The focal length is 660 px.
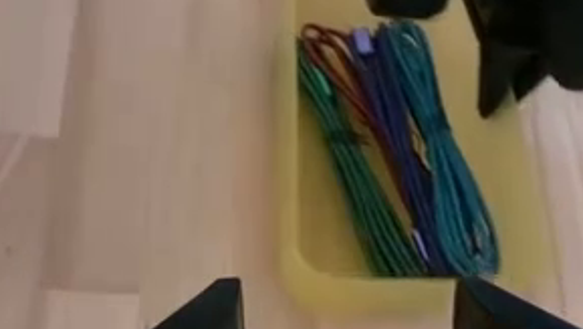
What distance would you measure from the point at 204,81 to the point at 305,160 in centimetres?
7.4

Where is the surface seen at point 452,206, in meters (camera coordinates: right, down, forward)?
(0.095, 0.025, 0.382)

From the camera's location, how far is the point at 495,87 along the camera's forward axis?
1.176ft

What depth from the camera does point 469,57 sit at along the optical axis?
1.490 ft

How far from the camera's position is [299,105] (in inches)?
15.44

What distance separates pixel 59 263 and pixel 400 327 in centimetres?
18.1

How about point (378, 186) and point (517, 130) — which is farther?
point (517, 130)

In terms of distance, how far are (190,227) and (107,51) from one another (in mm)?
111

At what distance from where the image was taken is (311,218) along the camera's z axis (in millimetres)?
363

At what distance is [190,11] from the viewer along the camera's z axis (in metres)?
0.395

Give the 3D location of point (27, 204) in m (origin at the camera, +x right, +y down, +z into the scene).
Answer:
(-0.129, 0.020, 0.317)

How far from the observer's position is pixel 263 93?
38.7 centimetres

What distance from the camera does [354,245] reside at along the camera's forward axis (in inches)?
14.36

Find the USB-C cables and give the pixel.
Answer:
(392, 154)

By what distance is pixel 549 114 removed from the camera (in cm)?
45.8

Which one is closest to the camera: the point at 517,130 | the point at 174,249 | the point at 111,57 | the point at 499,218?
the point at 174,249

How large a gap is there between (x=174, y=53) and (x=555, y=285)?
271 millimetres

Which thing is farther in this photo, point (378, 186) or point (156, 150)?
point (378, 186)
